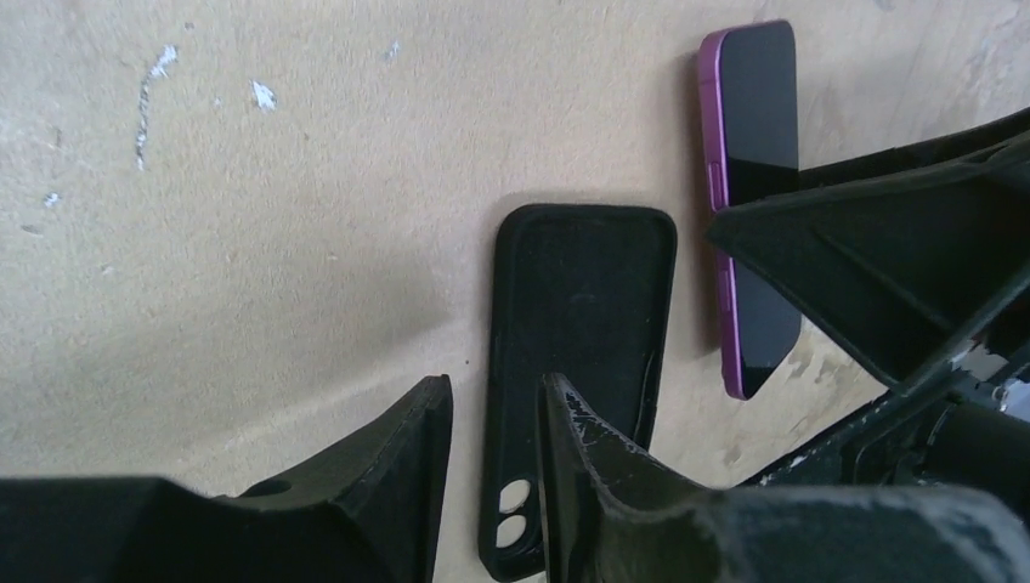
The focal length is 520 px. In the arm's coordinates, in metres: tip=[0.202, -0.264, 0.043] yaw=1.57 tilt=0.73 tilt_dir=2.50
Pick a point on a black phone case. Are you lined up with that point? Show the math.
Black phone case: pixel (584, 255)
Going straight down, the gripper lands at: (448, 344)
Error right in the picture ≈ 0.053 m
Error up in the picture ≈ 0.027 m
Picture right, in the arm's axes = (cos(yaw), sin(yaw)) = (cos(1.57), sin(1.57)) = (0.001, 1.000)
Picture up, in the arm's axes = (-sin(yaw), cos(yaw)) = (-1.000, 0.001)
Move = error right × picture right + error up × picture up = 0.053 × (0.001, 1.000) + 0.027 × (-1.000, 0.001) = (-0.027, 0.053) m
New position = tip + move = (0.202, -0.264) + (-0.027, 0.053) = (0.175, -0.211) m
Length of the move = √((-0.027)² + 0.053²) = 0.059 m
Lined up (within 0.02 m)? 0.059 ≥ 0.02, so no
